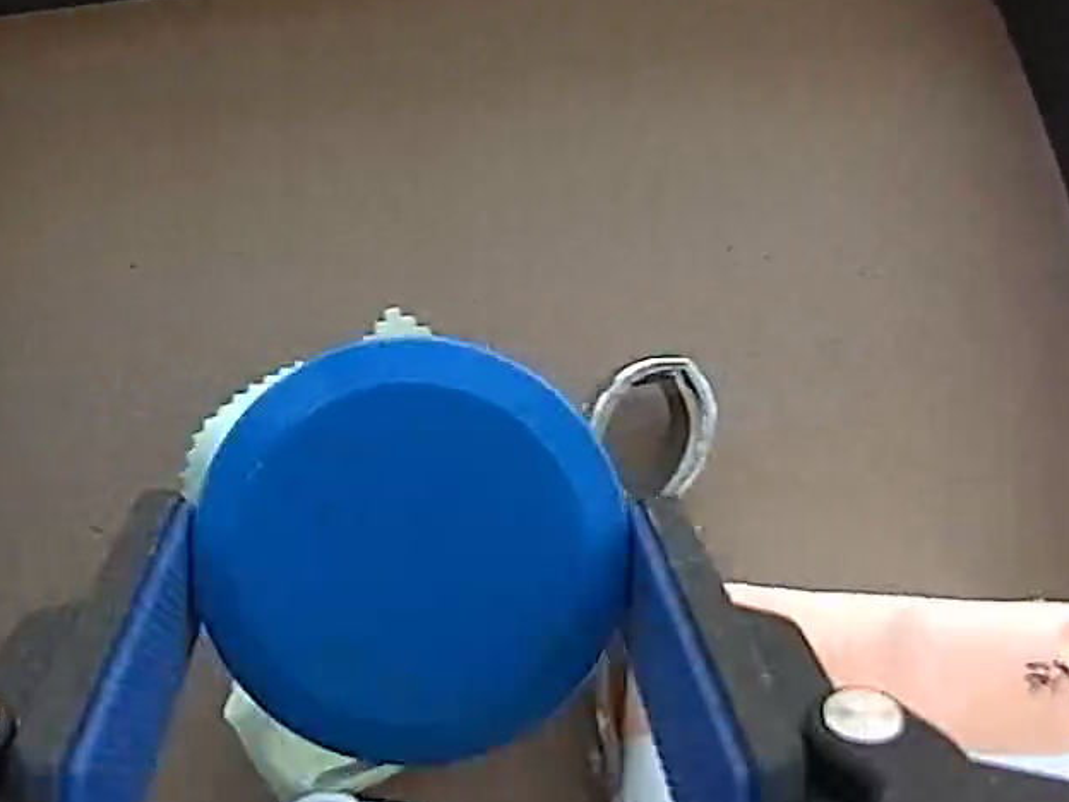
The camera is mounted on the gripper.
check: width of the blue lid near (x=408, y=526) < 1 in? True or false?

False.

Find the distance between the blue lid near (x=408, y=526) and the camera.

Close to 4.3 in.

